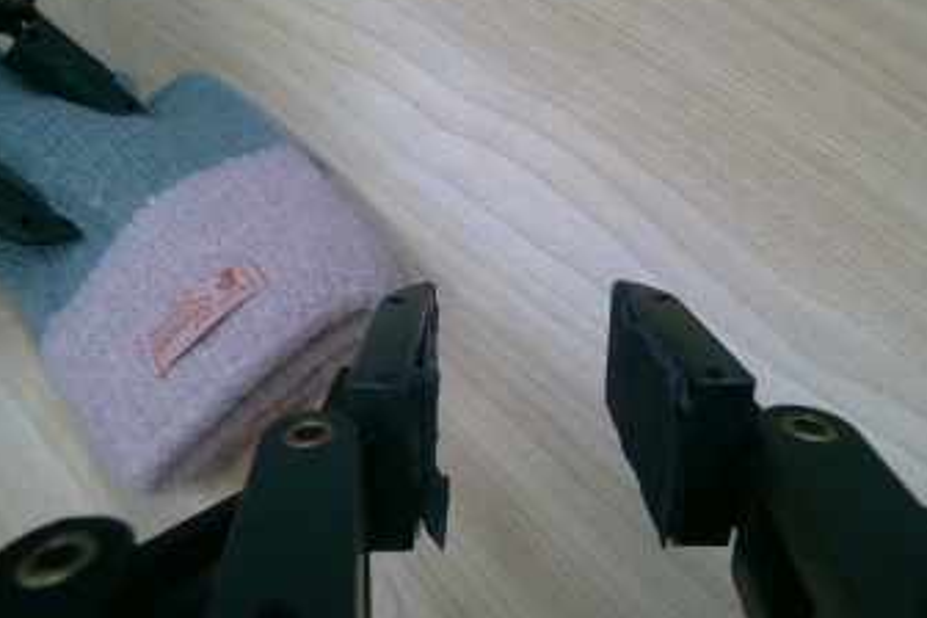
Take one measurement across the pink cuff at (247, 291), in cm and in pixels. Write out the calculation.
Real size: about 8.7 cm
Opposite edges: (70, 404), (361, 219)
Size in pixels = sqrt((361 - 70)^2 + (404 - 219)^2) = 345 px
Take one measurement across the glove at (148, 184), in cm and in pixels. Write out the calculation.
Real size: about 8.9 cm
Opposite edges: (17, 306), (242, 98)
Size in pixels = sqrt((242 - 17)^2 + (306 - 98)^2) = 306 px
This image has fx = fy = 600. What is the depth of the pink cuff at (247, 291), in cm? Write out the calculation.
Depth = focal length * real size / size in pixels = 600 * 8.7 / 345 = 15.1 cm
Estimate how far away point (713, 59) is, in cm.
20.4
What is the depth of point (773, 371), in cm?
16.3
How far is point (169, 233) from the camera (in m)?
0.155
